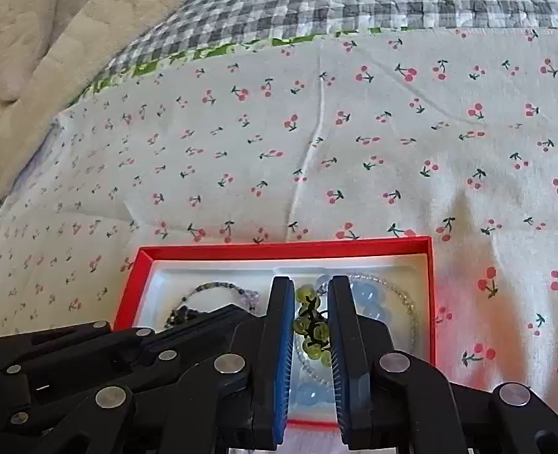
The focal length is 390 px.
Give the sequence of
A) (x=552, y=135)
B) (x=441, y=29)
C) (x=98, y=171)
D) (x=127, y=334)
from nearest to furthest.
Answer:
(x=127, y=334) < (x=552, y=135) < (x=441, y=29) < (x=98, y=171)

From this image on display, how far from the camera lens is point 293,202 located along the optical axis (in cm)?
27.2

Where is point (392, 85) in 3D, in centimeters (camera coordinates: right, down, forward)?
(9.3, -11.5, 29.6)

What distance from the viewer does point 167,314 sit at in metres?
0.230

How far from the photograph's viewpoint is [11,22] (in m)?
0.520

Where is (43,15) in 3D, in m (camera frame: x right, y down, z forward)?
(-0.446, -0.369, 0.542)

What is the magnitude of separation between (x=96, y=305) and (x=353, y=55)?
0.301m

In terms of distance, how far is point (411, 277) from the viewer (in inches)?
7.27

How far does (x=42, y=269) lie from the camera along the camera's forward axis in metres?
0.357

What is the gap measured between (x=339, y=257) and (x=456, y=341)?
8.2 centimetres

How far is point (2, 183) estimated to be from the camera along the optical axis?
22.40 inches

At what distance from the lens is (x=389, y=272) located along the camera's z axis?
19.1cm

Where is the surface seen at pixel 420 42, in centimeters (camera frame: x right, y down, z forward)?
(11.6, -15.2, 28.1)

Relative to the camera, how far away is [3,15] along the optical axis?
20.13 inches

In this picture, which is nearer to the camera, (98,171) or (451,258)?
(451,258)

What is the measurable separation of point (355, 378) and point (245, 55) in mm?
339

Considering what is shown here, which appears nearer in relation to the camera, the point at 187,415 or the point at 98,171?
the point at 187,415

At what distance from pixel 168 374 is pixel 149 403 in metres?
0.055

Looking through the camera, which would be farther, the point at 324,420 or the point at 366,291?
the point at 366,291

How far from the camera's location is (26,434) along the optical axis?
87 mm

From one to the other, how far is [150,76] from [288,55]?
6.82 inches

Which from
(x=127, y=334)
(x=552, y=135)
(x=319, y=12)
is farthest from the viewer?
(x=319, y=12)

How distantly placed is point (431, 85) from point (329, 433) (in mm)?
262
